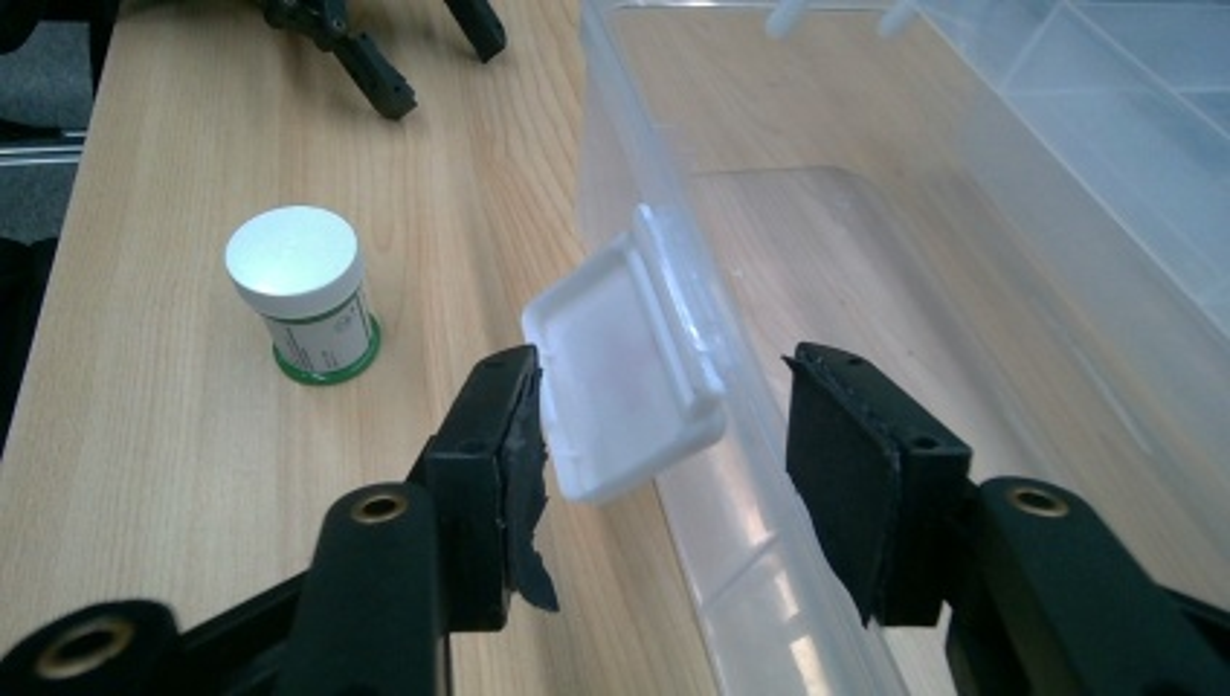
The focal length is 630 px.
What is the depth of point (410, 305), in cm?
26.5
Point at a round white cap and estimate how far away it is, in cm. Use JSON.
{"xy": [291, 250], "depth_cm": 20.4}
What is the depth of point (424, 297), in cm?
26.9
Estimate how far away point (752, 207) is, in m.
0.330
